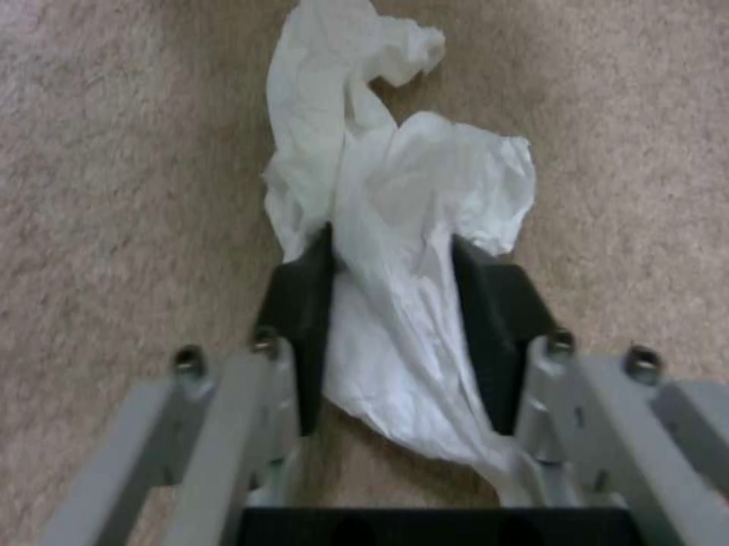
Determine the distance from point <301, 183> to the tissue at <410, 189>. 3.4 cm
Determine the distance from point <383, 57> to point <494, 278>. 7.2 cm
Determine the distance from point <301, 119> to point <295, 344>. 6.4 cm
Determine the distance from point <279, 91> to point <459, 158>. 6.2 cm
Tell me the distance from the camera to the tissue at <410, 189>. 11.6 cm
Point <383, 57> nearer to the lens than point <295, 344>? nope
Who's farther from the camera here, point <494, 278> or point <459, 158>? point <459, 158>
